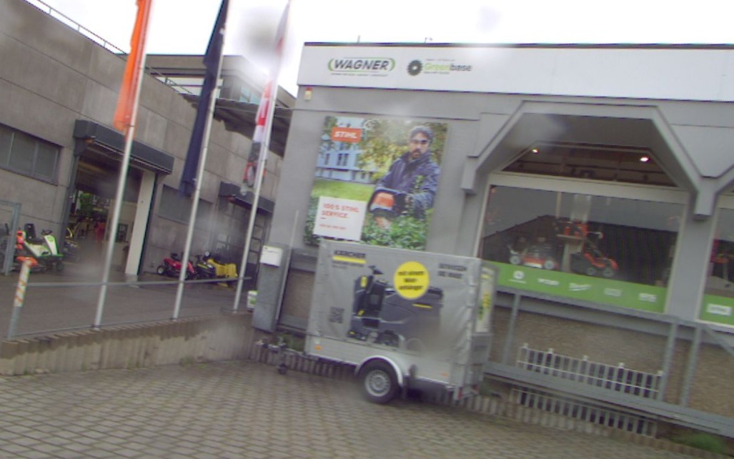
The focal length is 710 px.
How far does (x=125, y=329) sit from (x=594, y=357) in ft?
25.3

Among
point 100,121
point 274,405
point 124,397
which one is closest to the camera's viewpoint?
point 124,397

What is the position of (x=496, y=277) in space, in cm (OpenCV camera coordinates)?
(205, 77, 1193)

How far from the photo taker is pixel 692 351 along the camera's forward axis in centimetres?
1199

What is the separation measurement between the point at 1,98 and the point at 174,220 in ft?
32.3

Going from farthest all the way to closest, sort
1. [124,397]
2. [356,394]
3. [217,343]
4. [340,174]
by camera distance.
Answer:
[340,174] > [217,343] > [356,394] > [124,397]

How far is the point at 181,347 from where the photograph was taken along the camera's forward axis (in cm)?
1152

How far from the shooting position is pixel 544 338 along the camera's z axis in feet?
41.6

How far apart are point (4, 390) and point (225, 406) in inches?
103

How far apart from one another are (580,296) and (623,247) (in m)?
17.7

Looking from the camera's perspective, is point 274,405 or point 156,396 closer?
point 156,396

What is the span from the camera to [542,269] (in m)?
13.1

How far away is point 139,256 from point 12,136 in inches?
289

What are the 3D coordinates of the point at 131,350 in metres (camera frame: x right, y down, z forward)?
(-3.57, 1.77, 10.28)

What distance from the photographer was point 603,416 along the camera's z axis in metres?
12.4

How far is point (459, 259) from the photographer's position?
10964 millimetres

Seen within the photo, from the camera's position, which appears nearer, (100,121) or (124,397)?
(124,397)

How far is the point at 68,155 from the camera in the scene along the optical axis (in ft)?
72.1

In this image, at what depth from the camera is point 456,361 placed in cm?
1074

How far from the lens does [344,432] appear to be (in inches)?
321

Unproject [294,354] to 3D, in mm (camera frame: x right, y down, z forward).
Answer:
(-1284, 2137, 12446)

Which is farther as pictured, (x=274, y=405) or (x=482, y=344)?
(x=482, y=344)

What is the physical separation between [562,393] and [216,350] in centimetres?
598
